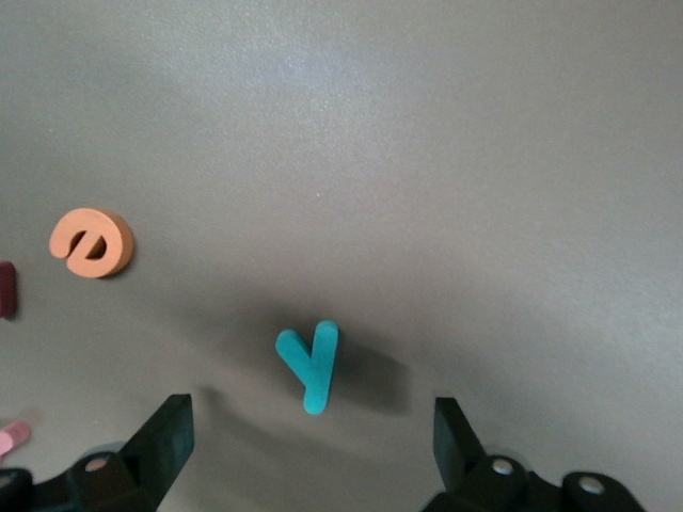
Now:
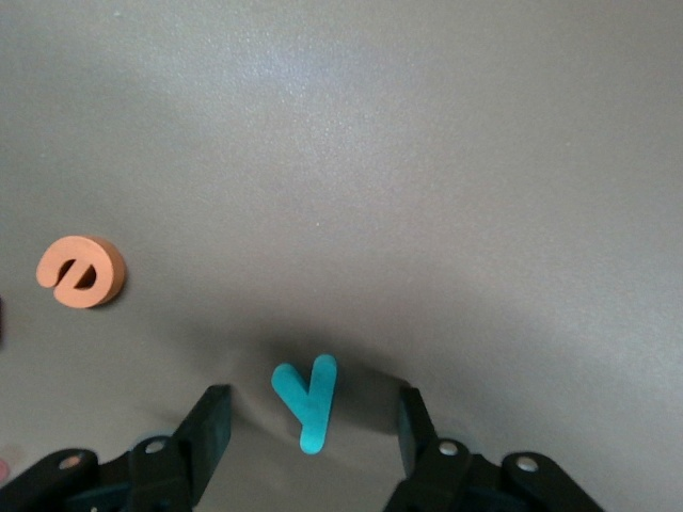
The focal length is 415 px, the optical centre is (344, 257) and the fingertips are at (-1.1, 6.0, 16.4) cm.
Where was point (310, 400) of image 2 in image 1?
[312, 363]
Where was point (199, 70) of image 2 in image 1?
[200, 45]
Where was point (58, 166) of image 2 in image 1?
[66, 141]
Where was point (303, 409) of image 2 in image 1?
[306, 372]
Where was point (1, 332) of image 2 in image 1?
[16, 300]
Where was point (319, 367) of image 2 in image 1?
[321, 331]
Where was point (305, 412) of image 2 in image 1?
[308, 375]
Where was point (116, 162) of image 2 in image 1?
[122, 136]
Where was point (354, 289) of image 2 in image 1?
[355, 258]
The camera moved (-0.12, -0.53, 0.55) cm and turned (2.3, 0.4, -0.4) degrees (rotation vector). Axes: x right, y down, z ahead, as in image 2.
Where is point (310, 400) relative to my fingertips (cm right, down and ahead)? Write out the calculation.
Same point in image 1: (312, 363)
Lens distortion: small
Corrected for the turn = (312, 363) rotated by (-2.3, -0.4, 0.4) degrees = (308, 381)
Shift in y = 381 - 400 = -19 px
Pixels from centre = 381 - 257 = 124 px
Depth = (focal length × move down - pixels from centre × move ahead) / shift = (415 × (-0.53) - 124 × 0.55) / (-19) = (-219.95 - 68.2) / (-19) = -288.15 / (-19) = 15.2 cm
Right of the camera = (x - centre x) × depth / focal length = (310 - 344) × 15.2 / 415 = -1.2 cm
Down from the camera = (y - centre y) × depth / focal length = (400 - 257) × 15.2 / 415 = 5.2 cm
From the fingertips = (right, down, depth) - fingertips = (-1.2, 5.2, 15.2) - (-1.1, 6.0, 16.4) = (-0.1, -0.8, -1.2) cm
Between the fingers? yes
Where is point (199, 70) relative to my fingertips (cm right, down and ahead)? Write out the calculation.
Same point in image 1: (200, 45)
Lens distortion: small
Corrected for the turn = (200, 45) rotated by (-2.3, -0.4, 0.4) degrees = (201, 64)
Shift in y = 64 - 70 = -6 px, too small to triangulate
Depth by eye ≈ 14.5 cm
Right of the camera = (x - centre x) × depth / focal length = (199 - 344) × 14.5 / 415 = -5.1 cm
Down from the camera = (y - centre y) × depth / focal length = (70 - 257) × 14.5 / 415 = -6.5 cm
From the fingertips = (right, down, depth) - fingertips = (-5.1, -6.5, 14.5) - (-1.1, 6.0, 16.4) = (-4.0, -12.5, -1.9) cm
Between the fingers? no
